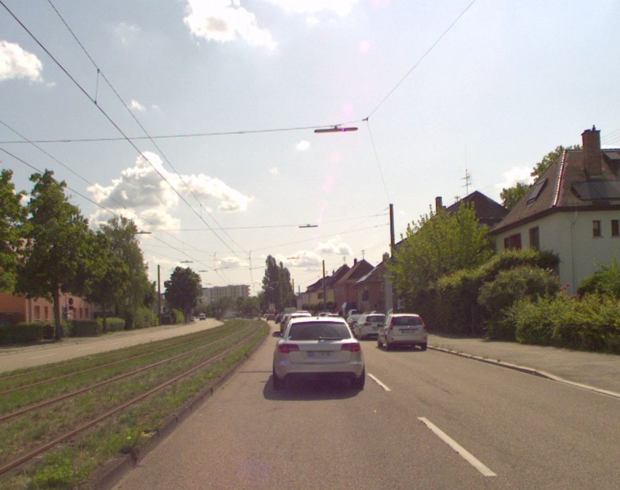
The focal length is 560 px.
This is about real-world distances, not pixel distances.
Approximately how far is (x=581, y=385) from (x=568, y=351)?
715cm

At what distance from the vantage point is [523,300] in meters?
25.8

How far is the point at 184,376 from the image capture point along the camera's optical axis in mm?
11837

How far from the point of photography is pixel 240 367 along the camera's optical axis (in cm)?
1570

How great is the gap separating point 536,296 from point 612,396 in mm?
17089

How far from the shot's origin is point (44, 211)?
141ft

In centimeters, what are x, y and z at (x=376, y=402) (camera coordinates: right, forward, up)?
(113, 932, -266)

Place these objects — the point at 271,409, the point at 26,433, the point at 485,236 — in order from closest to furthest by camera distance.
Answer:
the point at 26,433 < the point at 271,409 < the point at 485,236

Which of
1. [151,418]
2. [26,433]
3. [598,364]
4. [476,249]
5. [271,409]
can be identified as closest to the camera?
[26,433]

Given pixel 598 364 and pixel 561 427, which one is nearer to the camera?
pixel 561 427

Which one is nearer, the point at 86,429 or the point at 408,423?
the point at 86,429

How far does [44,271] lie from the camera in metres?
42.3

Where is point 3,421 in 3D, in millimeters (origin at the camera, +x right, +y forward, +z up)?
(-4212, 7321, -2397)

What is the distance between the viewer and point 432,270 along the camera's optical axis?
43.7 meters

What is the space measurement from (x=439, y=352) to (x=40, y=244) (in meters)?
31.8

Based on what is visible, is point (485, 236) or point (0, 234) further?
point (485, 236)

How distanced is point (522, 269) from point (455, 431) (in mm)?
22229

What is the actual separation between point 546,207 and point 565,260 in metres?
3.36

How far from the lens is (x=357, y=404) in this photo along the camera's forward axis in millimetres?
9367

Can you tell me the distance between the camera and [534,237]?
117ft

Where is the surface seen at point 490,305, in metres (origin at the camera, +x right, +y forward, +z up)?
(8.63, 27.01, -2.95)

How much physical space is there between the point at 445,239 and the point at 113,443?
1483 inches

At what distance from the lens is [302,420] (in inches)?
307
